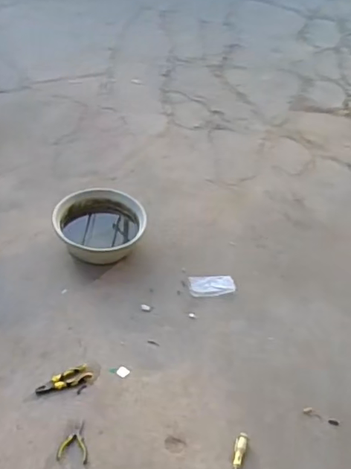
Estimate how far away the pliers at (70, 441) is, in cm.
158.6
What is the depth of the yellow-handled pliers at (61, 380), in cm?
173.1
